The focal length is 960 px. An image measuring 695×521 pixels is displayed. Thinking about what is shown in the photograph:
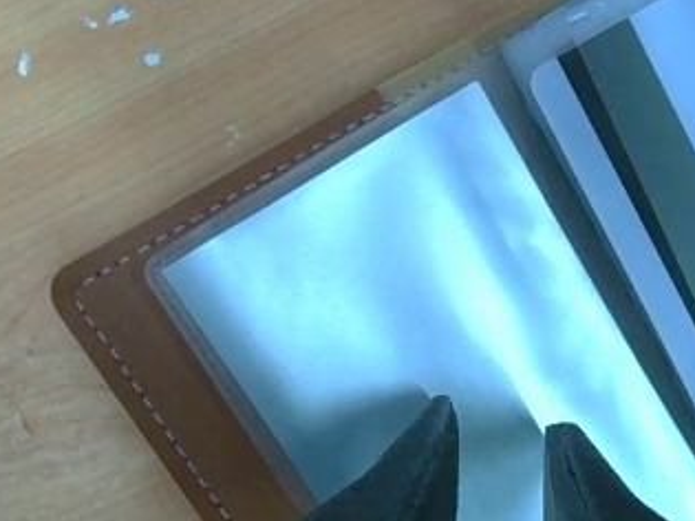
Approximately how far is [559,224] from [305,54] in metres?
0.05

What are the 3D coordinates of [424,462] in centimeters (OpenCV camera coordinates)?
(1.0, 2.6, 11.9)

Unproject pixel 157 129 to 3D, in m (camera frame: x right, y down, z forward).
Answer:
(-0.028, -0.020, 0.154)

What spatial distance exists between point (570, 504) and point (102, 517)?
0.266 feet

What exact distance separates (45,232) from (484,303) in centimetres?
6.7

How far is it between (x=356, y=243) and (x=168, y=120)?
0.114ft

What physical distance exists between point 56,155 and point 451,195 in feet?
0.19

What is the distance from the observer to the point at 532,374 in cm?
14.8

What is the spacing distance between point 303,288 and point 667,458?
0.07 meters

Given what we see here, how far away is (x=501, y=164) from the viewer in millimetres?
146

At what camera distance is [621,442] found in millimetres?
150

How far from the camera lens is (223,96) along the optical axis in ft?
0.51

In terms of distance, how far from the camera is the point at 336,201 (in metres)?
0.15

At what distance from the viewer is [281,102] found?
0.16 metres

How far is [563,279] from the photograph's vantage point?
0.486ft

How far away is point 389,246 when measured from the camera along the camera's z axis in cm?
14.6

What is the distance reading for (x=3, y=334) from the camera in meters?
0.15

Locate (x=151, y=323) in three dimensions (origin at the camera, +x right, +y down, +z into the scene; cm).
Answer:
(-2.9, 1.0, 15.3)
